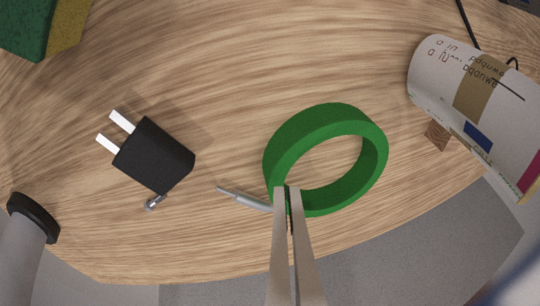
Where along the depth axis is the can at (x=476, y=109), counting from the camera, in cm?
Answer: About 7.1 centimeters from the camera.
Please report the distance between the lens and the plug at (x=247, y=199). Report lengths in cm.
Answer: Roughly 16.3 centimeters.
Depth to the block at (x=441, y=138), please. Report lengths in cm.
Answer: The camera is 15.3 centimeters from the block at (x=441, y=138).
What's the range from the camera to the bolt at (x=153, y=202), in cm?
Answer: I'd say 14.8 centimeters.
